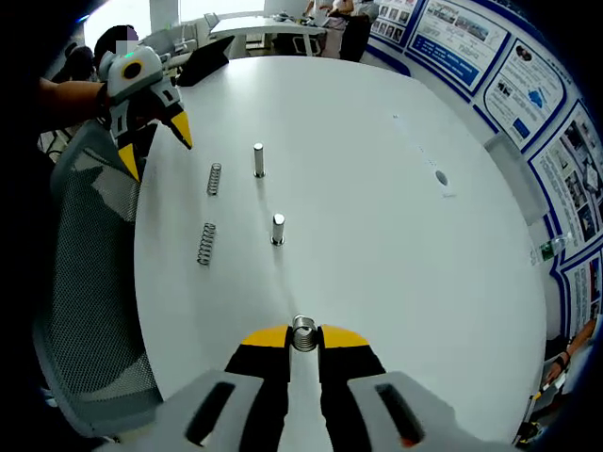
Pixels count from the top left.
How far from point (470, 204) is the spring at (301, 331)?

Straight line: 19.0 inches.

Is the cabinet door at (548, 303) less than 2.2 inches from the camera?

I'd need a view that shows the cabinet door, and this one doesn't.

